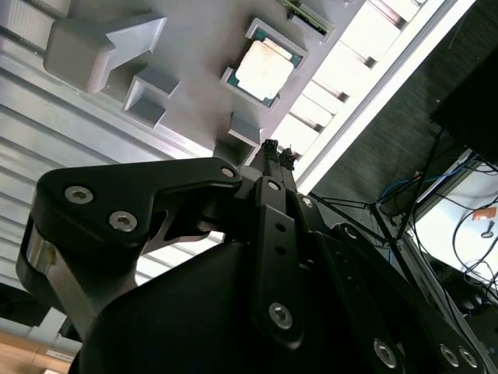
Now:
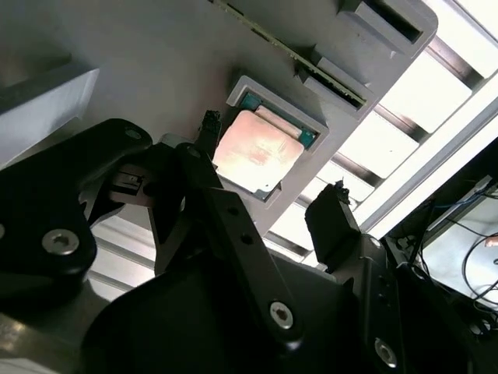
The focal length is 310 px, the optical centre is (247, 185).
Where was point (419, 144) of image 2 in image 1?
[370, 69]
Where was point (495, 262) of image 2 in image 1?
[482, 235]
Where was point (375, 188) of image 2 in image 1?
[344, 103]
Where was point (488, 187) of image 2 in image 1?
[468, 159]
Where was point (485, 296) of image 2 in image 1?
[475, 269]
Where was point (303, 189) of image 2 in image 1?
[294, 103]
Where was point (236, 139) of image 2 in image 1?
[251, 60]
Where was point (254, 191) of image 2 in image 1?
[262, 99]
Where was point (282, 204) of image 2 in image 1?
[280, 113]
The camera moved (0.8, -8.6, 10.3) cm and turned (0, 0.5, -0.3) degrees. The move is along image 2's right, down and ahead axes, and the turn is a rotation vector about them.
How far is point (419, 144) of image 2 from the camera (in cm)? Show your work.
Match in image 1: (370, 69)
Lens distortion: small
With the camera's turn undone = (370, 69) rotated by (0, -0.5, 0.3) degrees = (367, 70)
Shift in y = 70 - 144 = -74 px
Pixels from centre = 70 - 185 = -115 px
Depth = (focal length * move down - pixels from centre * move ahead) / shift = (310 * (-8.6) - (-115) * 10.3) / (-74) = (-2666 - (-1184.5)) / (-74) = -1481.5 / (-74) = 20.0 cm
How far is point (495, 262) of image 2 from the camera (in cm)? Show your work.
Match in image 1: (482, 235)
Lens distortion: small
With the camera's turn undone = (482, 235) rotated by (0, -0.5, 0.3) degrees = (478, 236)
Shift in y = 236 - 262 = -26 px
Pixels from centre = 236 - 185 = 51 px
Depth = (focal length * move down - pixels from centre * move ahead) / shift = (310 * (-8.6) - 51 * 10.3) / (-26) = (-2666 - 525.3) / (-26) = -3191.3 / (-26) = 122.7 cm
